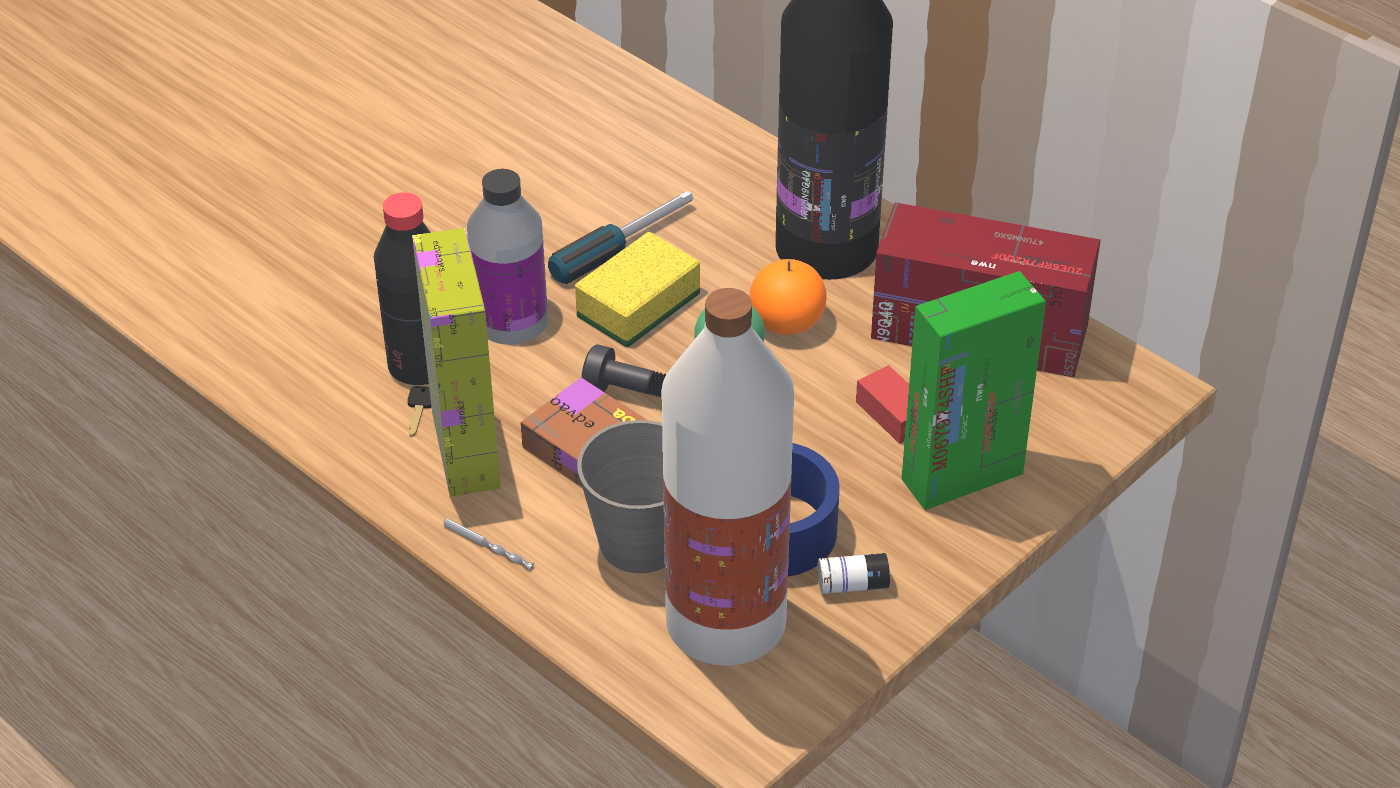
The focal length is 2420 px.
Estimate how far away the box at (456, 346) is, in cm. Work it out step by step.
True span ~ 20.6 cm
Edges: (443, 231), (473, 492)
Span in the image = sqrt((473 - 443)**2 + (492 - 231)**2) = 263 px
Distance from the camera = focal length * true span / span in the image = 2420 * 20.6 / 263 = 189.6 cm
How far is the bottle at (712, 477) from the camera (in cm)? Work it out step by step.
True span ~ 8.6 cm
Edges: (663, 477), (790, 477)
Span in the image = 790 - 663 = 127 px
Distance from the camera = focal length * true span / span in the image = 2420 * 8.6 / 127 = 163.9 cm
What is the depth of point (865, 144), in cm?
194.1
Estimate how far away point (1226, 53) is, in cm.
197.9
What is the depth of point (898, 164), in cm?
234.8
